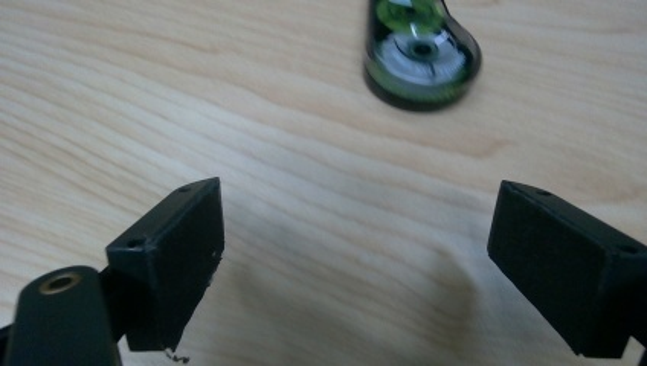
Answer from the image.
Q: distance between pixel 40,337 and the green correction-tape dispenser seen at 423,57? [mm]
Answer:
141 mm
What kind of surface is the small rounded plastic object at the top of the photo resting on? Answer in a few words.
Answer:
A wood-grain surface
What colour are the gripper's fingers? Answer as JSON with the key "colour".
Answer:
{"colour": "black"}
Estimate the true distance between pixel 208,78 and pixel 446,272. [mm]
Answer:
126 mm
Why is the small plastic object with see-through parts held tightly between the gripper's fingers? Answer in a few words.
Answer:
It isn't; the fingers are empty.
